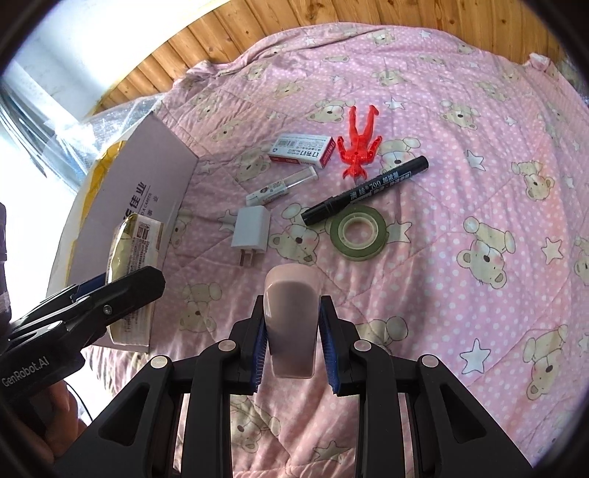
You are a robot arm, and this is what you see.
Is the white tube located at (282, 186) in front of the black marker located at (368, 191), as seen from the camera?
(1) No
(2) Yes
(1)
Is the point at (439, 348) in front of the white charger located at (250, 232), as seen from the camera?
(1) Yes
(2) No
(1)
Is the tissue pack located at (133, 265) in front of the point at (353, 150), as seen from the camera?
(1) Yes
(2) No
(1)
Is the point at (361, 97) in front of the green tape roll located at (359, 232), as seen from the camera?
(1) No
(2) Yes
(1)
Is the point at (103, 238) in front of the point at (300, 299), as seen from the camera?
(1) No
(2) Yes
(1)
Is the pale pink stapler located at (291, 324) in front of the point at (374, 222), as seen from the camera?
(1) No
(2) Yes
(2)
